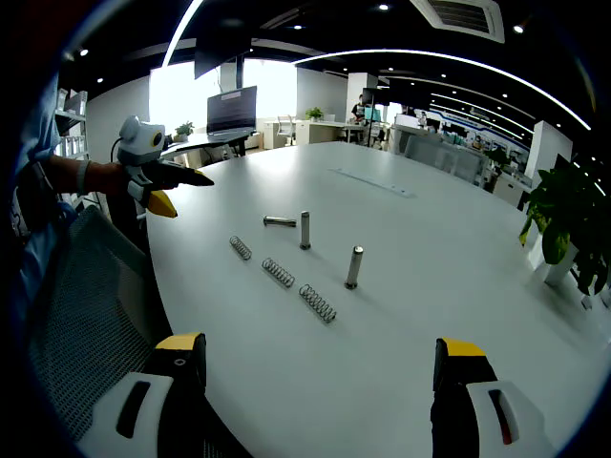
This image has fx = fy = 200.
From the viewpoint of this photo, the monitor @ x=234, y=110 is 0.85 m away.
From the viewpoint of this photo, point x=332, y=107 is 4.19 m away.
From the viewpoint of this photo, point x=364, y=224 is 0.37 m away.
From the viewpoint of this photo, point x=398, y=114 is 2.24 m away.
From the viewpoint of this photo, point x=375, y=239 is 0.33 m away.
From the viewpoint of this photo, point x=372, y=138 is 3.76 m away.
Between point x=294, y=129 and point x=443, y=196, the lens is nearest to point x=443, y=196.
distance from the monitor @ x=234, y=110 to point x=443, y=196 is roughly 1.05 m
